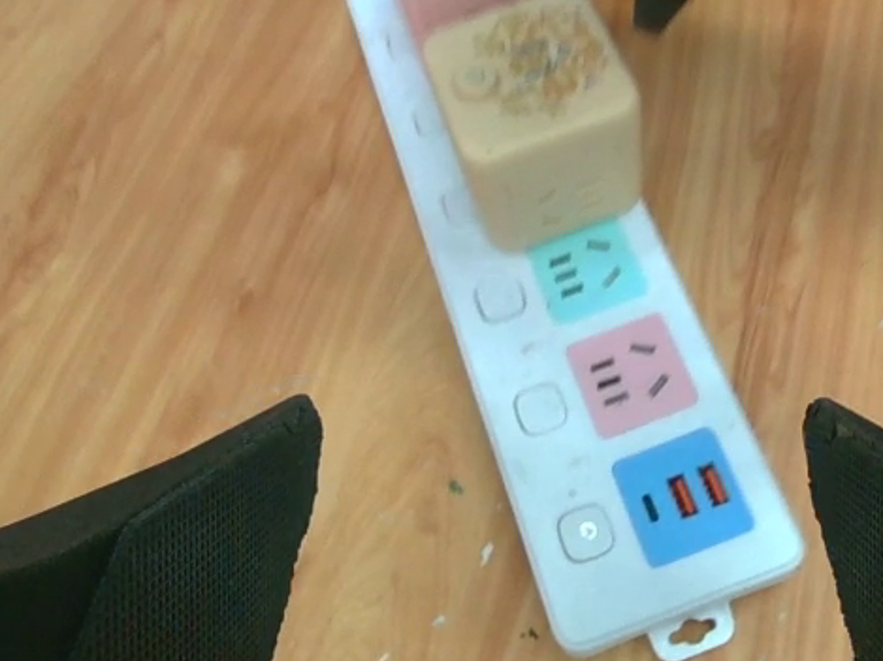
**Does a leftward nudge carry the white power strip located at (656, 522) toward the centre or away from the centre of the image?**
toward the centre

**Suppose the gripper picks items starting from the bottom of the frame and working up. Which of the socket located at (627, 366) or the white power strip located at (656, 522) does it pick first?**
the white power strip

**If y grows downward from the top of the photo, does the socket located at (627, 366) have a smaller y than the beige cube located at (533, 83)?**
no

